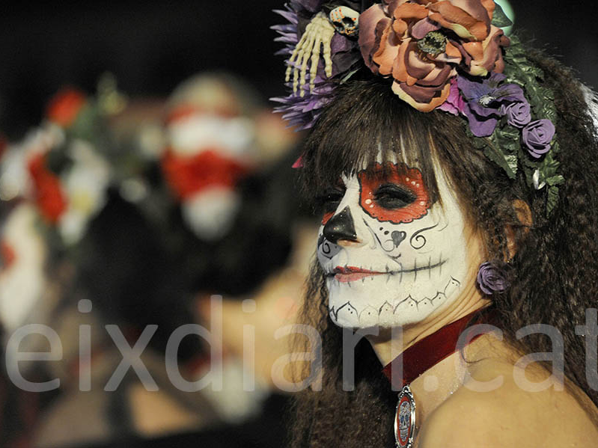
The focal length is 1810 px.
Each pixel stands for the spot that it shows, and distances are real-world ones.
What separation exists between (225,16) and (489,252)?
5255mm

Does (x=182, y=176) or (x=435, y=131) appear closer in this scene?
(x=435, y=131)

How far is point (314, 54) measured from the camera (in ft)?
14.1

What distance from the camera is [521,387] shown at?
144 inches

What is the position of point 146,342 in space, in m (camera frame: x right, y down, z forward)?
(-0.77, 0.60, 9.15)

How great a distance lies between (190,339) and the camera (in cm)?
916

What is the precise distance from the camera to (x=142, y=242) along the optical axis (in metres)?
9.39

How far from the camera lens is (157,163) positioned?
9.47 meters

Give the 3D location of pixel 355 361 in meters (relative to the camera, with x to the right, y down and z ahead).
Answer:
(0.15, 0.37, 4.85)

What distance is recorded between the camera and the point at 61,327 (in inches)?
379

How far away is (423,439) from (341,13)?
1.13 m

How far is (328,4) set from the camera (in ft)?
14.4

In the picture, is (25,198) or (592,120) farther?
(25,198)

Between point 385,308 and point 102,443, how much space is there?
5514mm

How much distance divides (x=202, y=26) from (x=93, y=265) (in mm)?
1409

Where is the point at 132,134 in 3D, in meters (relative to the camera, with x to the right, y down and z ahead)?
(-0.88, -0.47, 9.60)

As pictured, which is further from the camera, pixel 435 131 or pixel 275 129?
pixel 275 129

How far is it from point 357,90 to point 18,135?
6.23 meters

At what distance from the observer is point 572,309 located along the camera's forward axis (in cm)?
408

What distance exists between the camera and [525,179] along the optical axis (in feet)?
13.2

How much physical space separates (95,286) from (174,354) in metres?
0.67
